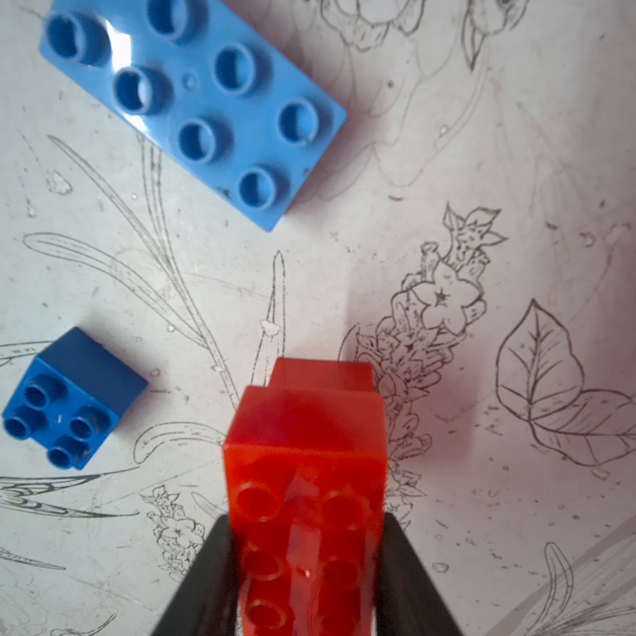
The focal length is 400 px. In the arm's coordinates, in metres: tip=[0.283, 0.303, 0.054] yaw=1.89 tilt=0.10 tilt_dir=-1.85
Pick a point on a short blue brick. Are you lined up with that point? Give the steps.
Short blue brick: pixel (71, 398)
Going straight down, the gripper lands at: (306, 539)
Error right in the picture ≈ -0.079 m
Error up in the picture ≈ 0.010 m
Picture right, in the arm's axes = (cos(yaw), sin(yaw)) = (cos(1.89), sin(1.89)) = (-0.314, 0.949)
Picture up, in the arm's axes = (-sin(yaw), cos(yaw)) = (-0.949, -0.314)
Move = error right * picture right + error up * picture up = -0.079 * (-0.314, 0.949) + 0.010 * (-0.949, -0.314) = (0.015, -0.078) m
New position = tip + move = (0.283, 0.303) + (0.015, -0.078) = (0.298, 0.225) m
Length of the move = sqrt(0.015^2 + (-0.078)^2) = 0.079 m
Lined up (within 0.02 m)? 0.079 >= 0.02, so no
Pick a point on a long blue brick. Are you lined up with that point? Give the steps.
Long blue brick: pixel (190, 90)
Going straight down, the gripper lands at: (306, 539)
Error right in the picture ≈ -0.029 m
Error up in the picture ≈ 0.092 m
Picture right, in the arm's axes = (cos(yaw), sin(yaw)) = (cos(1.89), sin(1.89)) = (-0.314, 0.949)
Picture up, in the arm's axes = (-sin(yaw), cos(yaw)) = (-0.949, -0.314)
Move = error right * picture right + error up * picture up = -0.029 * (-0.314, 0.949) + 0.092 * (-0.949, -0.314) = (-0.078, -0.056) m
New position = tip + move = (0.283, 0.303) + (-0.078, -0.056) = (0.205, 0.247) m
Length of the move = sqrt((-0.078)^2 + (-0.056)^2) = 0.096 m
Lined up (within 0.02 m)? 0.096 >= 0.02, so no
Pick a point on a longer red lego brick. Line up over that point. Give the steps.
Longer red lego brick: pixel (303, 455)
Going straight down, the gripper lands at: (306, 539)
Error right in the picture ≈ 0.000 m
Error up in the picture ≈ 0.032 m
Picture right, in the arm's axes = (cos(yaw), sin(yaw)) = (cos(1.89), sin(1.89)) = (-0.314, 0.949)
Picture up, in the arm's axes = (-sin(yaw), cos(yaw)) = (-0.949, -0.314)
Move = error right * picture right + error up * picture up = 0.000 * (-0.314, 0.949) + 0.032 * (-0.949, -0.314) = (-0.030, -0.010) m
New position = tip + move = (0.283, 0.303) + (-0.030, -0.010) = (0.253, 0.293) m
Length of the move = sqrt((-0.030)^2 + (-0.010)^2) = 0.032 m
Lined up before the move (within 0.02 m)? 0.032 >= 0.02, so no
